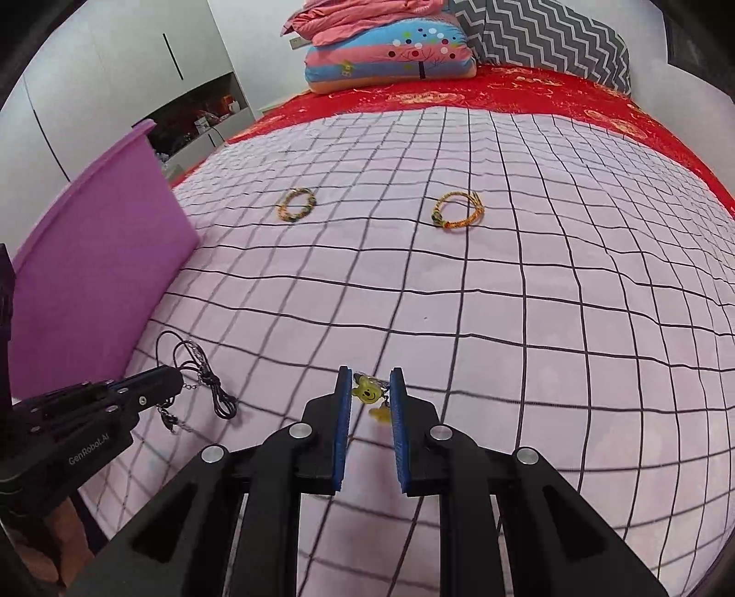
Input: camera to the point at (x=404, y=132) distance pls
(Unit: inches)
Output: Approximately 16 inches.
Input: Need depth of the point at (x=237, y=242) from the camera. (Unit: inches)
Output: The camera is 12 inches from the point at (x=237, y=242).
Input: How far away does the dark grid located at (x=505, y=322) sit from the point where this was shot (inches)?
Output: Its depth is about 7 inches.
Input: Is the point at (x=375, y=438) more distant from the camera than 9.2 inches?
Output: no
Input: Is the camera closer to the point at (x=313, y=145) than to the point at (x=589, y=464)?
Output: no
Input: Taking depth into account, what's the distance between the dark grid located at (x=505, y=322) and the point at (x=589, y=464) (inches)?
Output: approx 4 inches
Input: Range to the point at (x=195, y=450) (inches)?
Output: Looks like 6 inches.
